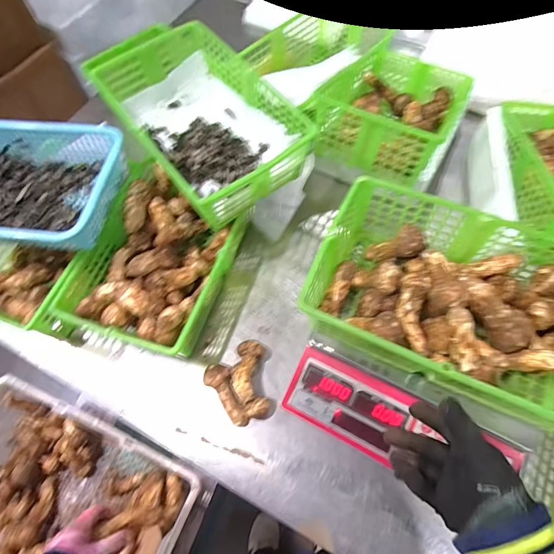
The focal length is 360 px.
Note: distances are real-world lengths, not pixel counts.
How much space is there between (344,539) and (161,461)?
339mm

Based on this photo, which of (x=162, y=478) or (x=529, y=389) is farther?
(x=162, y=478)

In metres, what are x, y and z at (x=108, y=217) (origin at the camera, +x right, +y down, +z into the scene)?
(-0.283, -0.099, 0.604)

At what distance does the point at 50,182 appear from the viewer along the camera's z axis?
63.9 centimetres

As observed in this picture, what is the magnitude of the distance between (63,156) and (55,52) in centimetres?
125.8

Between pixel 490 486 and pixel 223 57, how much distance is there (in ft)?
2.26

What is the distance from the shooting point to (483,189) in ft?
2.12

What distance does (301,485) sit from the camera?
0.51 meters

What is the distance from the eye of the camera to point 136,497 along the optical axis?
0.71m

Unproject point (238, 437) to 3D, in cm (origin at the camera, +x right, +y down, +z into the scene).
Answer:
(-5.7, 23.9, 53.6)

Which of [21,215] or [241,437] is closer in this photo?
[241,437]

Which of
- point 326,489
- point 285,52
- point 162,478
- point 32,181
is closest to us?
point 326,489

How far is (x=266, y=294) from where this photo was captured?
643 millimetres

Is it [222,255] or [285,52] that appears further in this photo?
[285,52]

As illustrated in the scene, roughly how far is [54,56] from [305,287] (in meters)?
1.75

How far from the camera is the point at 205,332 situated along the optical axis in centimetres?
60.9

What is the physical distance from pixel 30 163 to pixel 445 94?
803 mm

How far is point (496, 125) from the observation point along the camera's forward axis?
632mm

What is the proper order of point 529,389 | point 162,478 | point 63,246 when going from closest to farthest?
point 529,389
point 63,246
point 162,478

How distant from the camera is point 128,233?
62.9 centimetres

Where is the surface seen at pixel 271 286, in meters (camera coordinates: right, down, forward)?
(-0.009, 0.017, 0.649)

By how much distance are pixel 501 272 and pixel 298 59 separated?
27.94 inches

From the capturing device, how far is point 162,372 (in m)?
0.59
